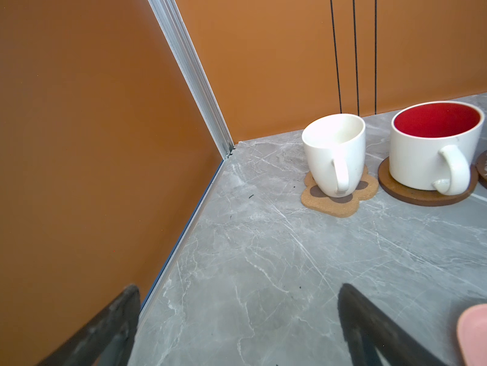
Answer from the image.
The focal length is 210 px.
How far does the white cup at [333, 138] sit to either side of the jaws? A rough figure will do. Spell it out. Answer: right: fifteen centimetres
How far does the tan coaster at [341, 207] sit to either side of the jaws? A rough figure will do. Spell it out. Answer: right: sixteen centimetres
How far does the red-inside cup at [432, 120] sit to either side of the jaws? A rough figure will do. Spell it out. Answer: right: twenty-seven centimetres
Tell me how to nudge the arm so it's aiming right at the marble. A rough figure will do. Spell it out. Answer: right: one centimetre, down: seventeen centimetres
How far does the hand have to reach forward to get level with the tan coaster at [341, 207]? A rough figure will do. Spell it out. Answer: twenty centimetres
